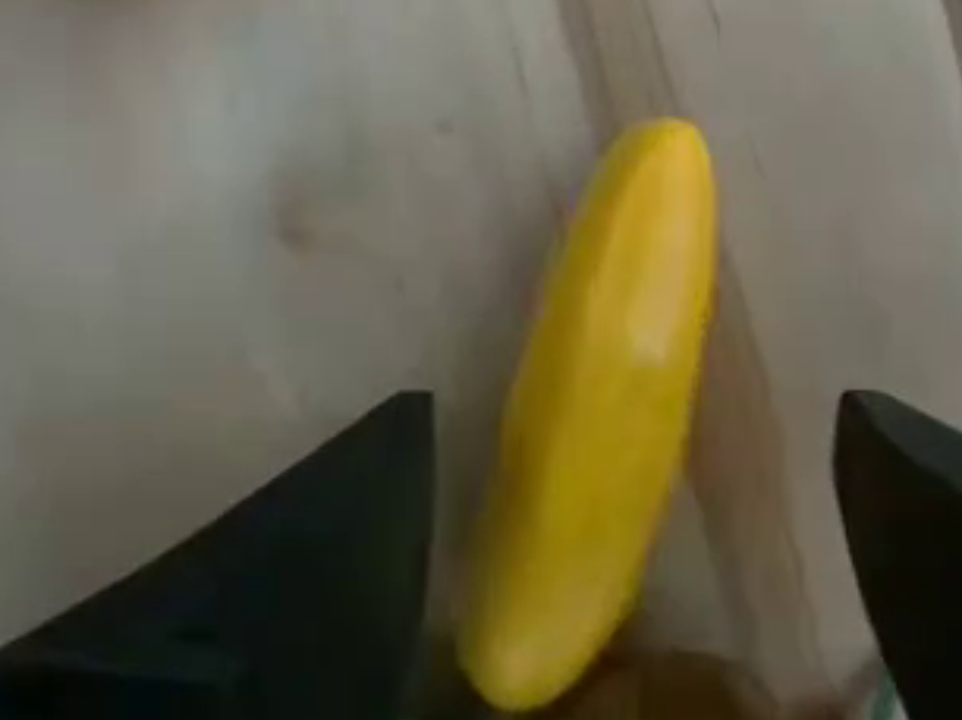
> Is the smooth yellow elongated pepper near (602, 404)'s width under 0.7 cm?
No
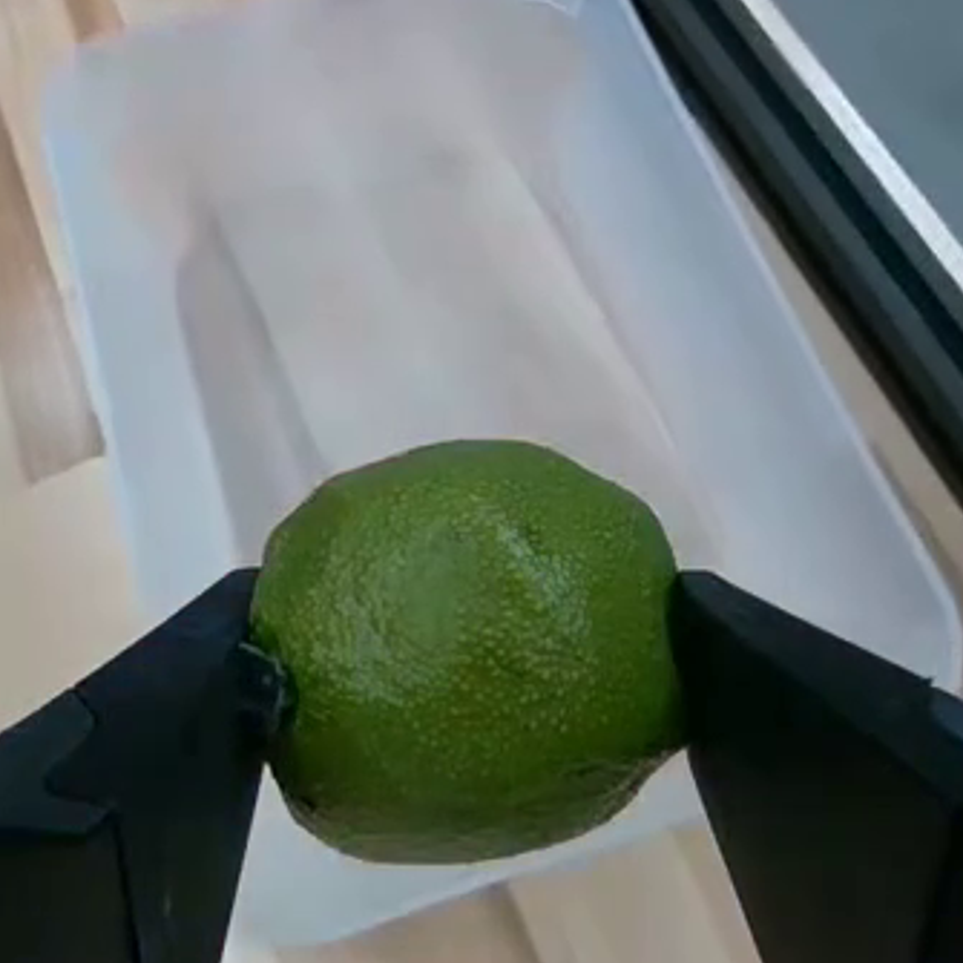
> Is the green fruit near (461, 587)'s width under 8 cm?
Yes
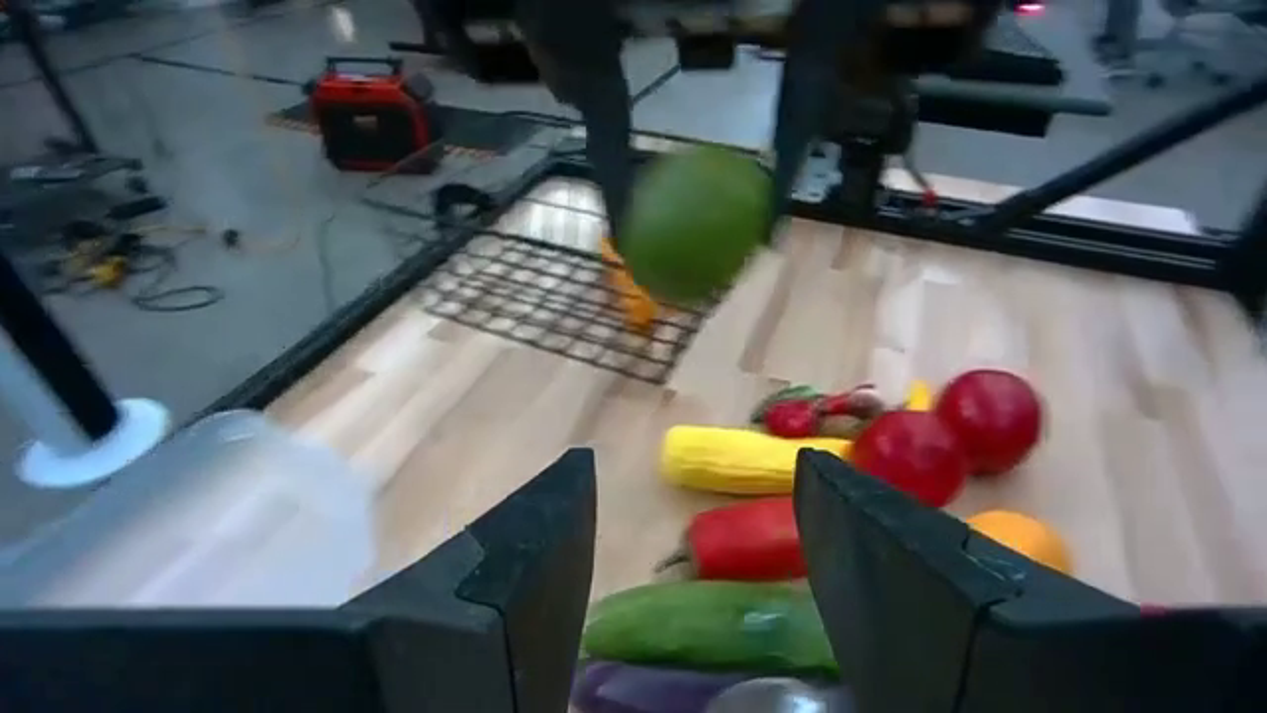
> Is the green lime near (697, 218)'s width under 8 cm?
Yes
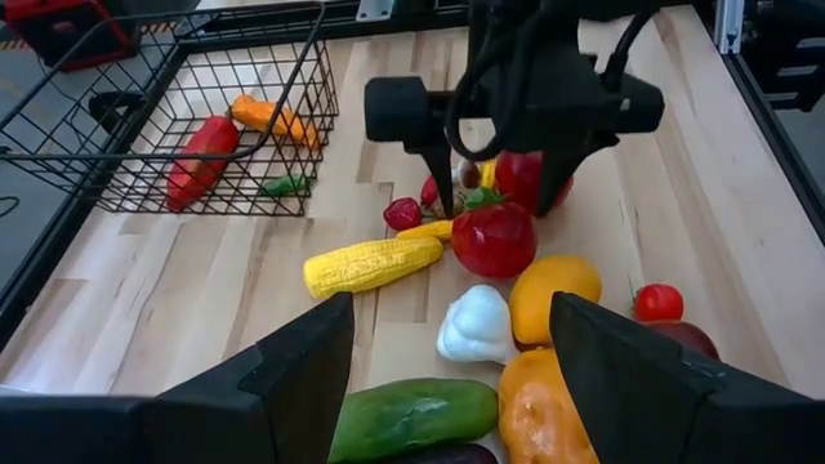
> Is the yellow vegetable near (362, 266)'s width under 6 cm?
Yes
